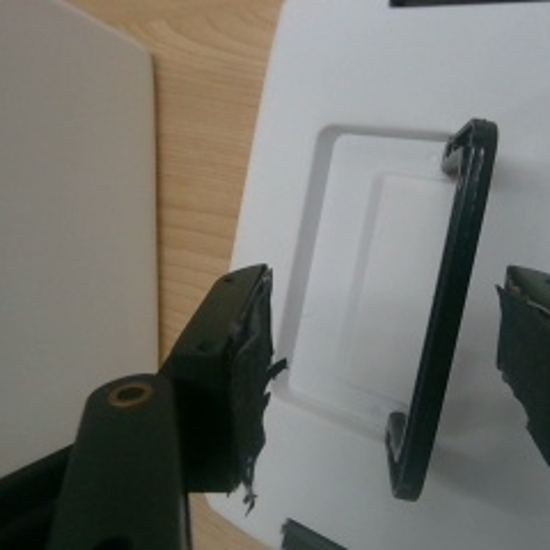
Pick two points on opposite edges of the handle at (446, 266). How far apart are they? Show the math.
Real size ≈ 10.4 cm
Edges: (398, 498), (477, 119)
Apparent size = √((477 - 398)² + (498 - 119)²) = 387 px
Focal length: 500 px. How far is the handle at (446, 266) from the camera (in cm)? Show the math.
Depth = focal length × real size / apparent size = 500 × 10.4 / 387 = 13.4 cm
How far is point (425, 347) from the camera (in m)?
0.14
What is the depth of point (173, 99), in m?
0.27
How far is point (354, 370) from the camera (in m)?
0.19
